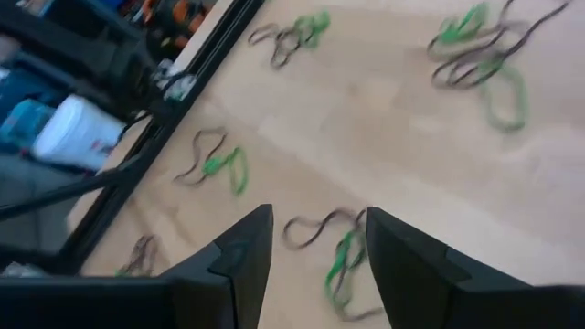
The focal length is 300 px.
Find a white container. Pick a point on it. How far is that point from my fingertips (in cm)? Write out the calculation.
Where the fingertips would meet: pixel (321, 216), depth ≈ 10.9 cm
White container: pixel (76, 141), depth ≈ 191.3 cm
Ahead = object depth - fingertip depth = 191.3 - 10.9 = 180.4 cm
Right of the fingertips ≈ -142.3 cm
Down from the fingertips ≈ -18.0 cm
Total distance = √(ahead² + right² + down²) = √(180.4² + (-142.3)² + (-18.0)²) = 230.5 cm
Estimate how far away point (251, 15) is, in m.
0.589
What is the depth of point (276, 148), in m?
0.414
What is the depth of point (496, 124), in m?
0.272
